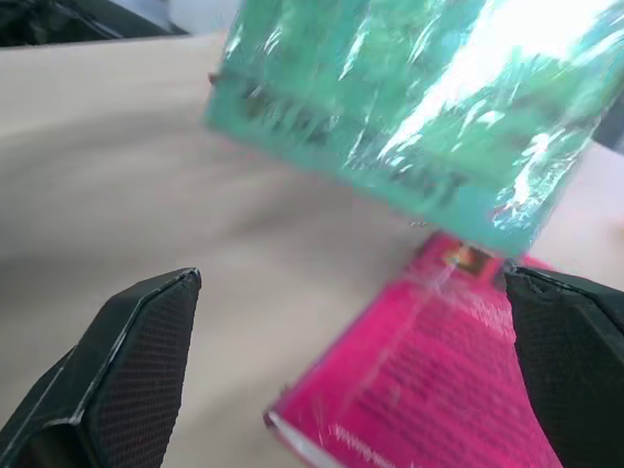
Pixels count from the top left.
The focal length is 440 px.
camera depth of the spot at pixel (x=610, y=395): 0.06 metres
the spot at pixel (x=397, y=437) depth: 0.18 metres
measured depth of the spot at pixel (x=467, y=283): 0.27 metres
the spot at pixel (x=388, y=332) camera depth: 0.23 metres
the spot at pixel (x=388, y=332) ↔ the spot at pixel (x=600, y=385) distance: 0.17 metres
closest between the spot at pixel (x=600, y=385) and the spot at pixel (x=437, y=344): The spot at pixel (x=600, y=385)
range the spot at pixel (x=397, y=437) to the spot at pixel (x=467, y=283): 0.12 metres
